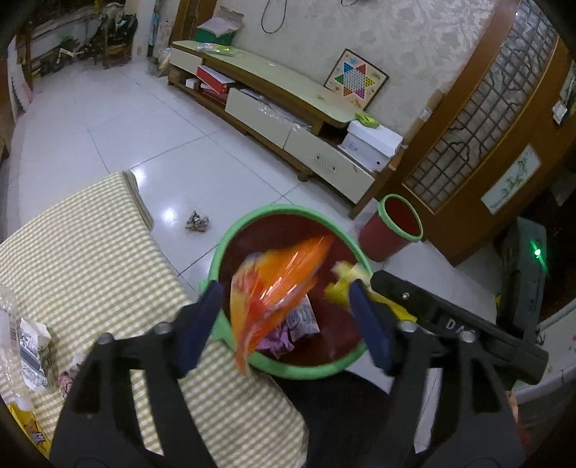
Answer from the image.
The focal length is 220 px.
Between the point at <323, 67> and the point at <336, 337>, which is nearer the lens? Going with the point at <336, 337>.
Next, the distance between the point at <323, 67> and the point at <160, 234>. approx 1.286 m
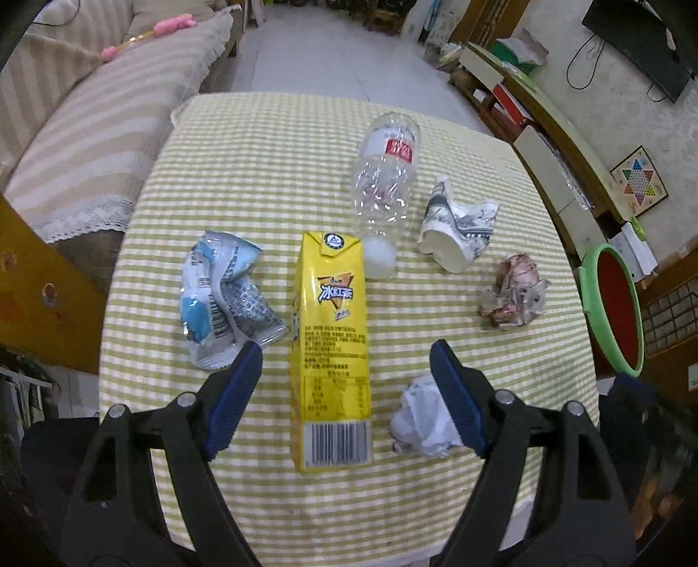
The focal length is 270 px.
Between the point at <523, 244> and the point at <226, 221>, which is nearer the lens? Going with the point at <226, 221>.
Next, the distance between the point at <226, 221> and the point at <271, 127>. approx 0.143 m
